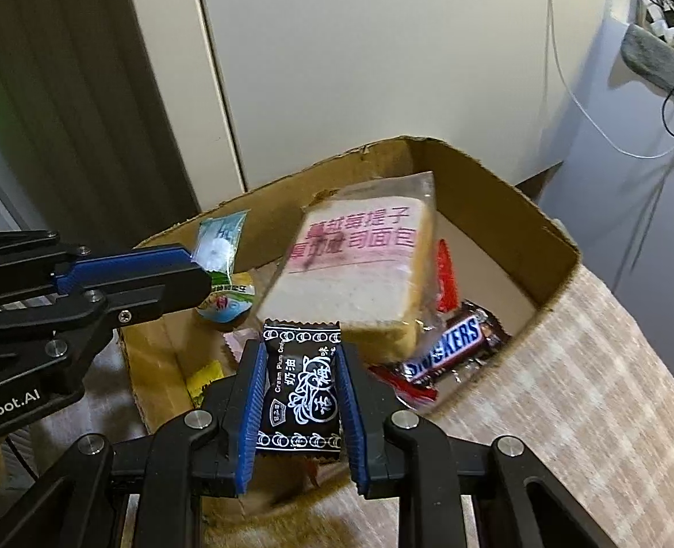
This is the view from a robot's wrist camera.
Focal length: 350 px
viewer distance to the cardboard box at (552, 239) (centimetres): 20
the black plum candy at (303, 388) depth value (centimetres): 11
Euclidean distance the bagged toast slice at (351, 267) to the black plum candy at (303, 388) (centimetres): 8
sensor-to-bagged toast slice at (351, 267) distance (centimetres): 18
